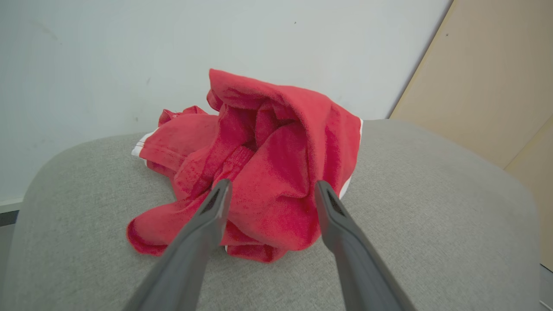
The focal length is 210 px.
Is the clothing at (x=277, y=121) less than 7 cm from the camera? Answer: no
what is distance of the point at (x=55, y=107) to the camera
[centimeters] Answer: Approximately 39.2 cm.
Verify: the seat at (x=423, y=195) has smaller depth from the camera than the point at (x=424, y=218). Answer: no
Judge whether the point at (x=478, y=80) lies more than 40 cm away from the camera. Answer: yes
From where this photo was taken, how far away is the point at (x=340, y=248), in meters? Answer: Estimated at 0.074 m.
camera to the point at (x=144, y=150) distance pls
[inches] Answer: 7.6 in, roughly.
